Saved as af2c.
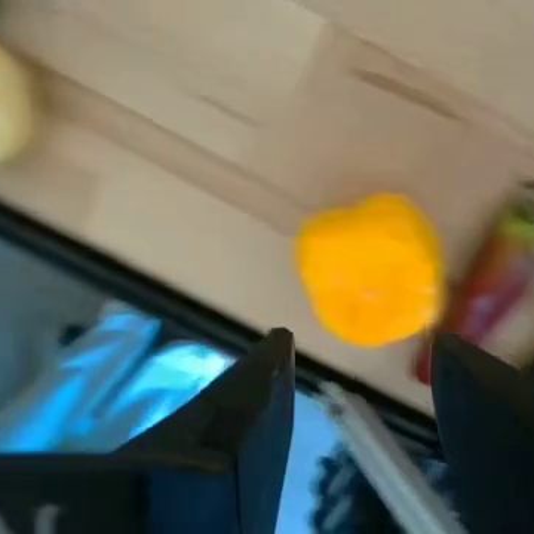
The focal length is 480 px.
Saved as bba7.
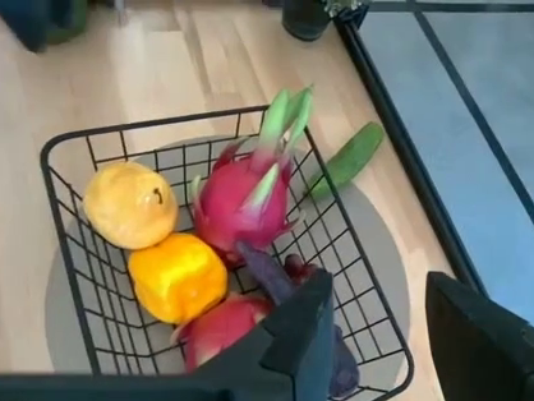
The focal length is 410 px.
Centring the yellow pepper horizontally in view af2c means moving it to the left.
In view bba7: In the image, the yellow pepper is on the left.
